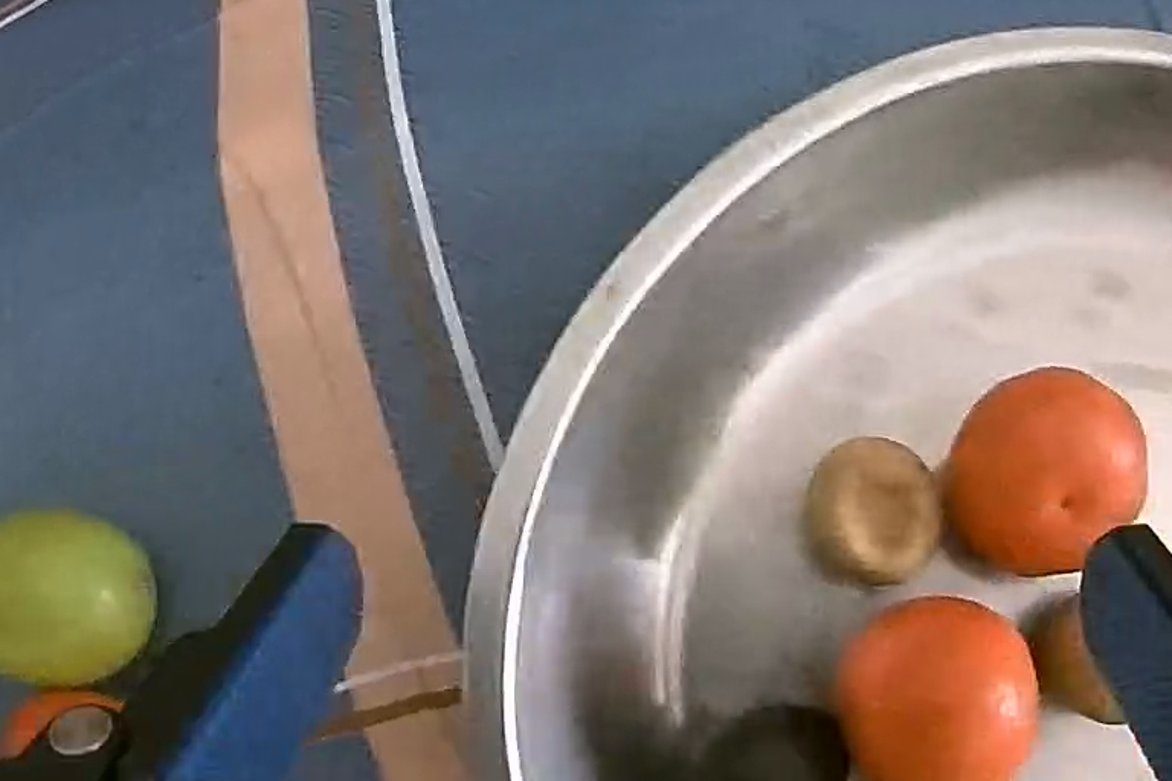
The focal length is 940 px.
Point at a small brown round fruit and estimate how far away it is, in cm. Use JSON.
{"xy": [867, 504], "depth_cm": 15.4}
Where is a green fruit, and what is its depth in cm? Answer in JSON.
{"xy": [52, 600], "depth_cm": 14.3}
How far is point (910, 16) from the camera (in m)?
0.210
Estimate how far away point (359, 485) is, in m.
0.177
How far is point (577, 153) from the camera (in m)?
0.199
